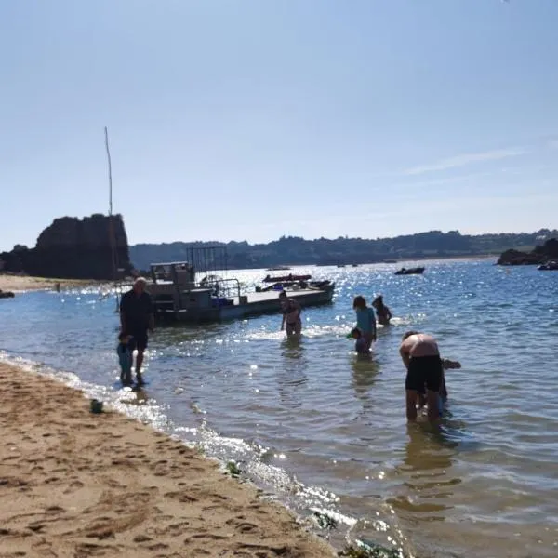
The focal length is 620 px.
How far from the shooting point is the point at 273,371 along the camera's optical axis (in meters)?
13.7

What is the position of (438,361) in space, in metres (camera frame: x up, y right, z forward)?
(-1.09, 2.11, 8.18)

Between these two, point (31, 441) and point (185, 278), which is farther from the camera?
point (185, 278)

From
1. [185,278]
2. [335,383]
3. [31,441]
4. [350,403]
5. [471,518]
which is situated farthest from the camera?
[185,278]

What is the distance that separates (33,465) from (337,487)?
3146 millimetres

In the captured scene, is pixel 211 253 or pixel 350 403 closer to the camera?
pixel 350 403

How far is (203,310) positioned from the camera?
28188 millimetres

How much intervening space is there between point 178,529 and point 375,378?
25.4ft

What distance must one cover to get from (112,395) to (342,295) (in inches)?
1942

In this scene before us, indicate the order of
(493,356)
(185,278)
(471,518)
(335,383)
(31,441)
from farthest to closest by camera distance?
(185,278) → (493,356) → (335,383) → (31,441) → (471,518)

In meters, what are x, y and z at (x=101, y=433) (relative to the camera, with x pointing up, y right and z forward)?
(-1.99, -2.28, 7.94)

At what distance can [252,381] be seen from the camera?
1251 cm

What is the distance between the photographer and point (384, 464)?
6.67 metres

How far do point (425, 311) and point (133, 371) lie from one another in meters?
20.2

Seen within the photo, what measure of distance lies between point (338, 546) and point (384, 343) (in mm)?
13414

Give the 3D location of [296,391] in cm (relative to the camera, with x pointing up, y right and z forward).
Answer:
(-203, 31, 1110)

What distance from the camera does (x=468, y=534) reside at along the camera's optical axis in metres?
4.89

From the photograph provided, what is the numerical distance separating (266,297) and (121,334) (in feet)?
72.1

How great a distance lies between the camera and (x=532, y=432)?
771cm

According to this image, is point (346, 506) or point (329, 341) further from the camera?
point (329, 341)

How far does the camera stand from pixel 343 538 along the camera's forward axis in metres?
4.82

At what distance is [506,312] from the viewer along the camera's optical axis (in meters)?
28.0

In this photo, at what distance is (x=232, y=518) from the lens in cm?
504
